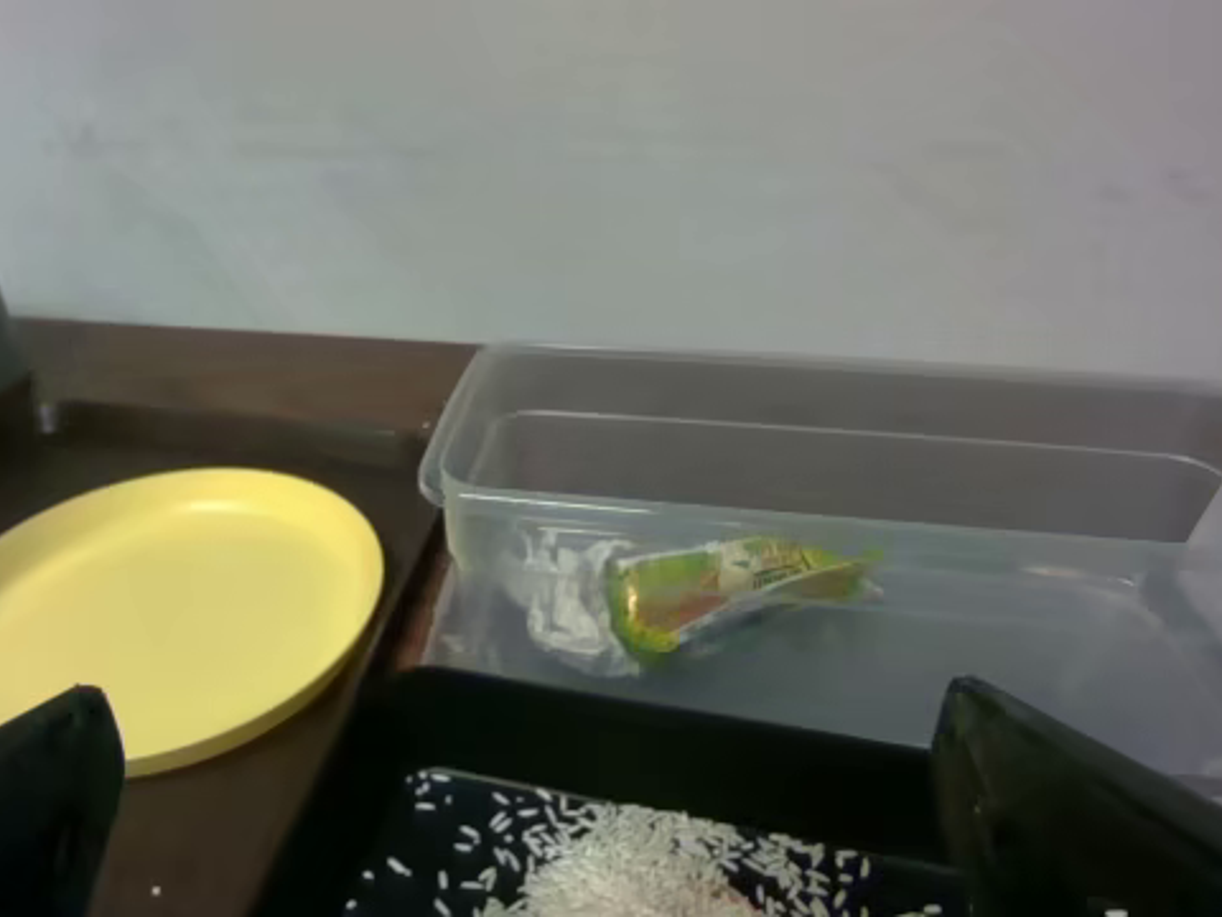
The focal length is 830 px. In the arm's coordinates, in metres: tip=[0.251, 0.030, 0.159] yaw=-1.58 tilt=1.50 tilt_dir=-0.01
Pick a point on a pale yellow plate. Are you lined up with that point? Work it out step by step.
Pale yellow plate: at (179, 594)
Spot straight below the gripper: below the picture
Offset right in the picture ≈ -0.151 m
Offset up in the picture ≈ 0.225 m
Picture right, in the arm's axes = (cos(yaw), sin(yaw)) = (cos(-1.58), sin(-1.58)) = (-0.009, -1.000)
Picture up, in the arm's axes = (-sin(yaw), cos(yaw)) = (1.000, -0.009)
Move = offset right × picture right + offset up × picture up = -0.151 × (-0.009, -1.000) + 0.225 × (1.000, -0.009) = (0.226, 0.149) m
New position = tip + move = (0.251, 0.030) + (0.226, 0.149) = (0.477, 0.179) m
Length of the move = √(0.226² + 0.149²) = 0.271 m
Lined up (within 0.02 m)? 0.271 ≥ 0.02, so no
